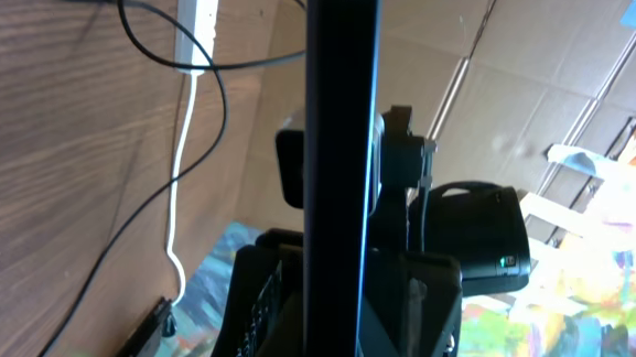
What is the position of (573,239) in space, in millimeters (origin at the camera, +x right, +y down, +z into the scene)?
(688, 165, 948)

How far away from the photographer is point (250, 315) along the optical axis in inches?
5.48

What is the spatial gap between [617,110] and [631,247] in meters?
0.39

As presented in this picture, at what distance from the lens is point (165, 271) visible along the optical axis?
0.62 metres

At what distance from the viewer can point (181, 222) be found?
61.7 cm

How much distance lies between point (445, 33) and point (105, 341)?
0.85 meters

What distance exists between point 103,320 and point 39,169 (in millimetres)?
261

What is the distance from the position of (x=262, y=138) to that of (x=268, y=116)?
0.199 feet

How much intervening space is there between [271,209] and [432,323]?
901 mm

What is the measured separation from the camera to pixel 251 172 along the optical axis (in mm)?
976

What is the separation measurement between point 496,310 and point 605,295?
0.30 metres

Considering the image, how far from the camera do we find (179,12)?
16.00 inches

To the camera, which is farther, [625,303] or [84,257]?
[625,303]

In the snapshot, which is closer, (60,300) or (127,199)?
(60,300)

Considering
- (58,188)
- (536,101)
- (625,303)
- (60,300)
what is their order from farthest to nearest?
(625,303)
(536,101)
(60,300)
(58,188)

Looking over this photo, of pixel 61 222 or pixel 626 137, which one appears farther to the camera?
pixel 626 137

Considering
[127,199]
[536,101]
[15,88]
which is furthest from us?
[536,101]

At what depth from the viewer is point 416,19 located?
78.9 centimetres

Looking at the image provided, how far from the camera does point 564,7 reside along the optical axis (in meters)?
0.75

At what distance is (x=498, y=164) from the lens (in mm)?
896

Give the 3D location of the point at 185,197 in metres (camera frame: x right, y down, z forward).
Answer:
(-0.224, 0.033, 0.608)

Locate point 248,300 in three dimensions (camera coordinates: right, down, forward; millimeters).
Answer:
(-28, 49, 144)

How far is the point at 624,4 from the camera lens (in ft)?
2.42
